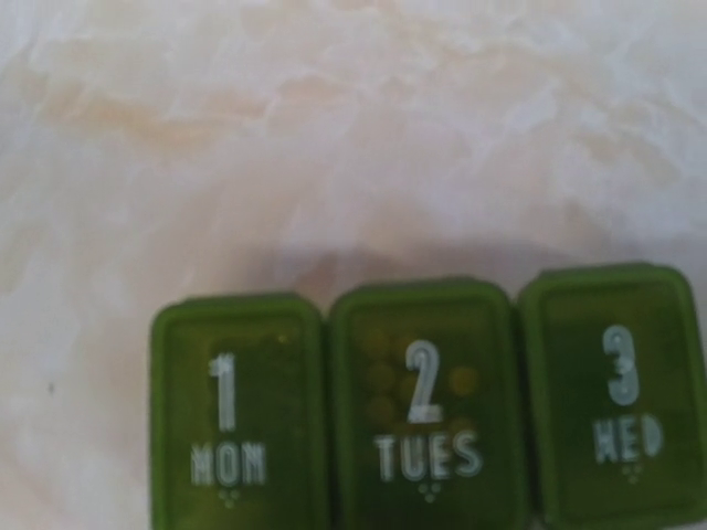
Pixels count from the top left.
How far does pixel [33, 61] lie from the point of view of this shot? Close to 5.5 in.
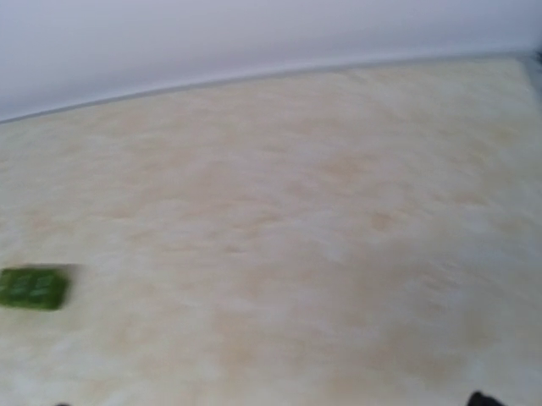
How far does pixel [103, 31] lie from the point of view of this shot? Close to 21.9 in.
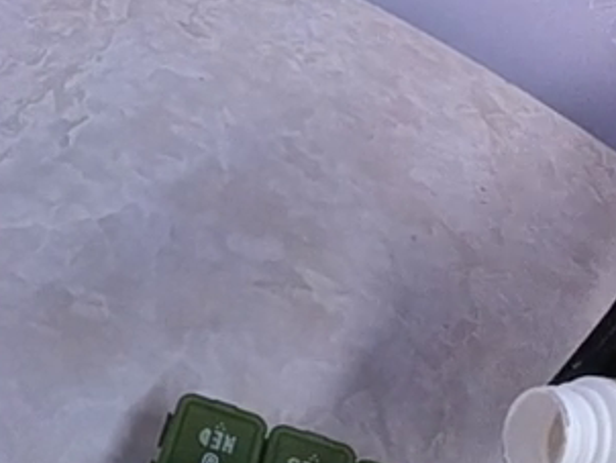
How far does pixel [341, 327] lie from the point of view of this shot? Close to 11.4 in.
